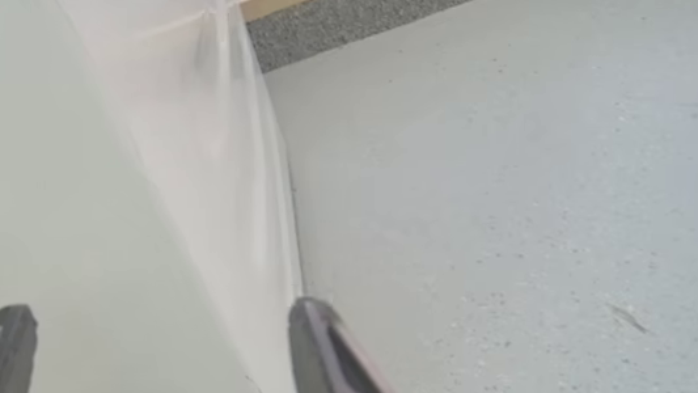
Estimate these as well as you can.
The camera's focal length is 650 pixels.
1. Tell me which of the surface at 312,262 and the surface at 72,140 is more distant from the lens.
The surface at 312,262.
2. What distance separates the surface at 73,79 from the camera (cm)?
20.7 cm.
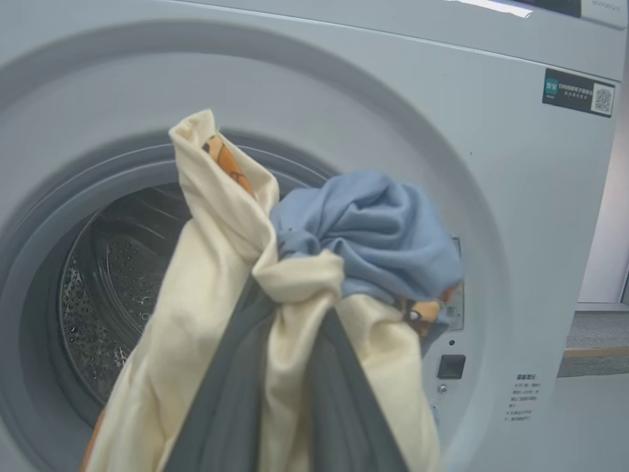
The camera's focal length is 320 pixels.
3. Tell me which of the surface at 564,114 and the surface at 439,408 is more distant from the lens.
The surface at 439,408.
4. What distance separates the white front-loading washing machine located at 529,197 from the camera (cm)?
24.9 cm.
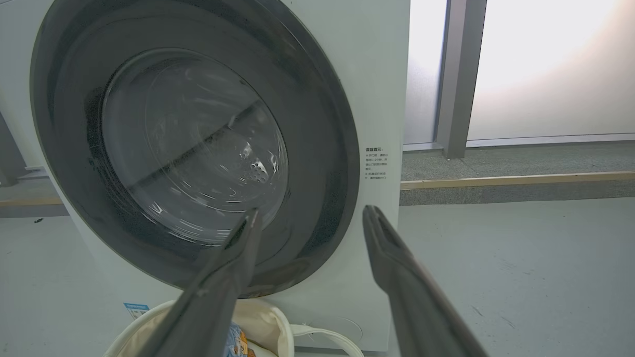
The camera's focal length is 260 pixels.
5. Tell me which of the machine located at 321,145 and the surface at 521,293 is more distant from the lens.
The surface at 521,293.
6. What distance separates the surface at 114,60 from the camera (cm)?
31.7 cm.
